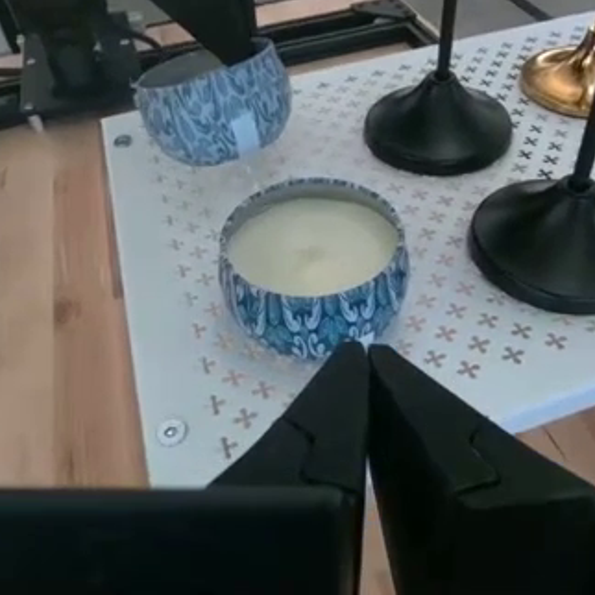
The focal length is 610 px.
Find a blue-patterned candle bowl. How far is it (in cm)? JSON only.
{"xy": [302, 324], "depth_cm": 17.4}
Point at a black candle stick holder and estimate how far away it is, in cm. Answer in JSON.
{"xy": [564, 244], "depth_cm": 20.5}
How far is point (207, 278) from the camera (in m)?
0.230
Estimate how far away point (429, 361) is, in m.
0.196
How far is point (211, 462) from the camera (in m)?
0.175
